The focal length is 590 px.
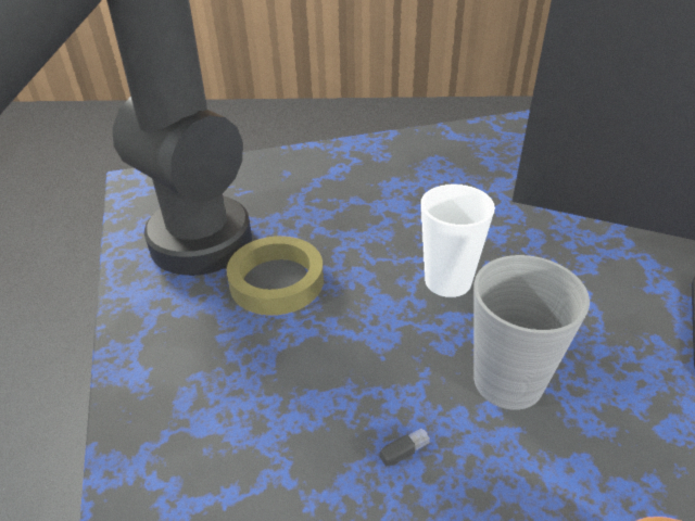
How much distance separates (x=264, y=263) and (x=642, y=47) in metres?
0.430

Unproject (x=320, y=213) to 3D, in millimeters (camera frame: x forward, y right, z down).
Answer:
(749, -34, -60)

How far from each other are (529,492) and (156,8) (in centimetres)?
50.2

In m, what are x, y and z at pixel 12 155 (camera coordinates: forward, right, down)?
(2.510, -1.417, -0.443)

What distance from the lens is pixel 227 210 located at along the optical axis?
0.698 m

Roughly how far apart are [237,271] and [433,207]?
220 millimetres

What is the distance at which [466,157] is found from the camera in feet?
2.773

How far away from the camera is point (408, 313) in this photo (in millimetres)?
611

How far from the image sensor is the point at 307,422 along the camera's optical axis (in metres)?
0.512

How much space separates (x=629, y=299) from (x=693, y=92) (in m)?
0.239

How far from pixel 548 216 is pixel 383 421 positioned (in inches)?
14.58

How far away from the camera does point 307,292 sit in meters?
0.613

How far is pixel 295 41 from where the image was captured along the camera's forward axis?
8.872 feet

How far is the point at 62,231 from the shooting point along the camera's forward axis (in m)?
2.097

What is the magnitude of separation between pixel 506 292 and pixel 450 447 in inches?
5.62

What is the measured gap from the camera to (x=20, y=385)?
158.2 centimetres

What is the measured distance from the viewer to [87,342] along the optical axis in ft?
5.559

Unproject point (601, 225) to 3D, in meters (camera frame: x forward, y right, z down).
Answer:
(0.718, 0.313, -0.044)
